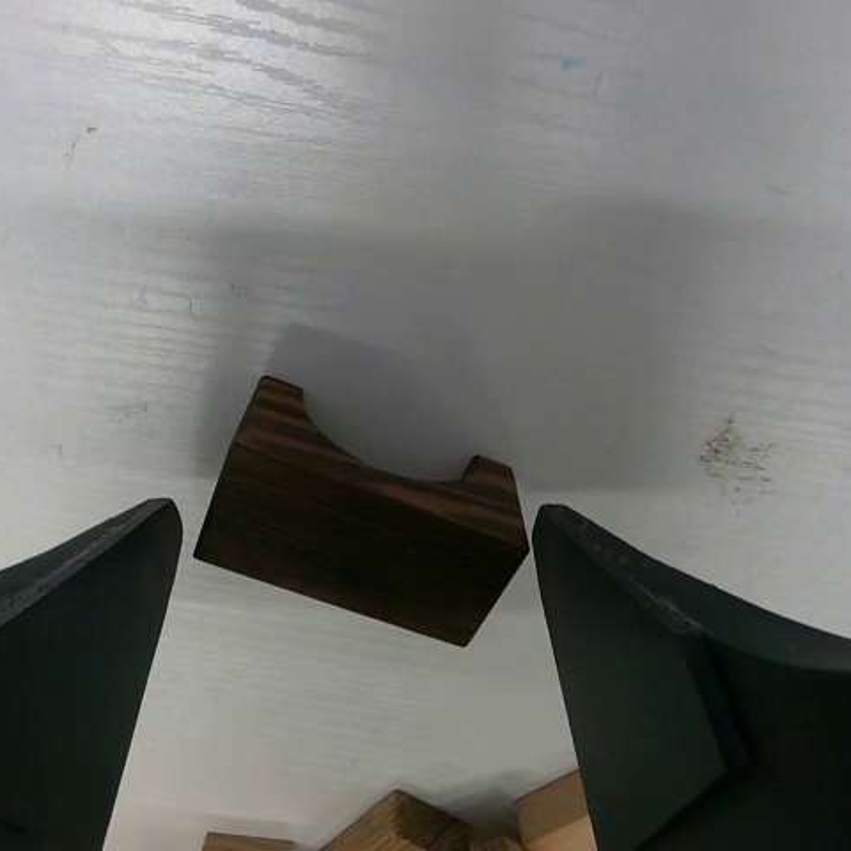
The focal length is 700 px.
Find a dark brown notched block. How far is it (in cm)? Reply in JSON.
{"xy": [410, 554], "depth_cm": 13.3}
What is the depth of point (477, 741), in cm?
20.3
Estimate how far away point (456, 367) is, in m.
0.146
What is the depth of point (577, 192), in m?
0.128
